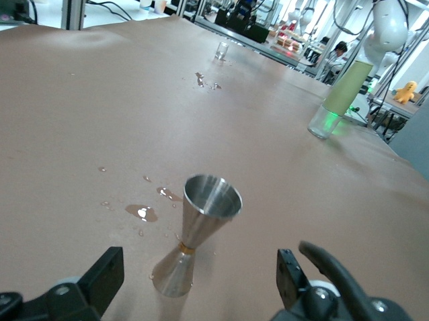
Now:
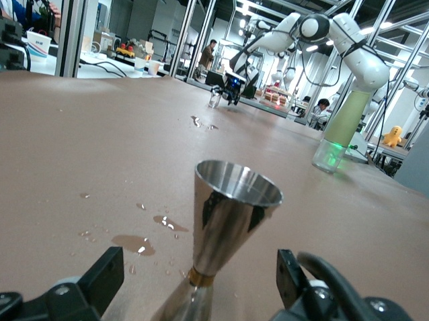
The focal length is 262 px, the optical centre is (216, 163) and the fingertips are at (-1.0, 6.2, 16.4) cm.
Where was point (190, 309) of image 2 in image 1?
[179, 267]
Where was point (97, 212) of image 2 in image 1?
[112, 185]
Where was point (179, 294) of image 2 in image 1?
[172, 257]
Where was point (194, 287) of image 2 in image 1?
[182, 253]
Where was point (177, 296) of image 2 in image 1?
[171, 258]
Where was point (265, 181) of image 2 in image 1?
[234, 192]
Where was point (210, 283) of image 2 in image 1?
[193, 252]
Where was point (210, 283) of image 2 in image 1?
[192, 252]
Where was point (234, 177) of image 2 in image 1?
[213, 185]
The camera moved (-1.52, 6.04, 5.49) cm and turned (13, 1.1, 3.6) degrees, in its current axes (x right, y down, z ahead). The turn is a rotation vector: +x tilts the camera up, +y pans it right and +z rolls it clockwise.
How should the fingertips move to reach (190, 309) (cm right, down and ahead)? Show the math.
In image 1: (179, 267)
Lens distortion: small
With the camera's turn undone = (179, 267) rotated by (-13, -1.1, -3.6) degrees = (178, 347)
Shift in y = 347 - 309 = 38 px
Pixels from centre = 347 - 163 = 184 px
Depth = (focal length × move down - pixels from centre × move ahead) / shift = (262 × 6.04 - 184 × 5.49) / 38 = (1582.48 - 1010.16) / 38 = 572.32 / 38 = 15.1 cm
Right of the camera = (x - centre x) × depth / focal length = (190 - 216) × 15.1 / 262 = -1.5 cm
Down from the camera = (y - centre y) × depth / focal length = (309 - 163) × 15.1 / 262 = 8.4 cm
From the fingertips = (right, down, depth) - fingertips = (-1.5, 8.4, 15.1) - (-1.0, 6.2, 16.4) = (-0.5, 2.2, -1.3) cm
Is that point where the fingertips would close? no
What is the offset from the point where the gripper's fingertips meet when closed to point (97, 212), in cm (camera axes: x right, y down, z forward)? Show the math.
In image 1: (112, 185)
Lens distortion: small
With the camera's turn undone = (112, 185) rotated by (-13, -1.1, -3.6) degrees = (104, 255)
Shift in y = 255 - 212 = 43 px
Pixels from centre = 255 - 163 = 92 px
Depth = (focal length × move down - pixels from centre × move ahead) / shift = (262 × 6.04 - 92 × 5.49) / 43 = (1582.48 - 505.08) / 43 = 1077.4 / 43 = 25.1 cm
Right of the camera = (x - centre x) × depth / focal length = (97 - 216) × 25.1 / 262 = -11.4 cm
Down from the camera = (y - centre y) × depth / focal length = (212 - 163) × 25.1 / 262 = 4.7 cm
From the fingertips = (right, down, depth) - fingertips = (-11.4, 4.7, 25.1) - (-1.0, 6.2, 16.4) = (-10.4, -1.5, 8.7) cm
Is that point where the fingertips would close? no
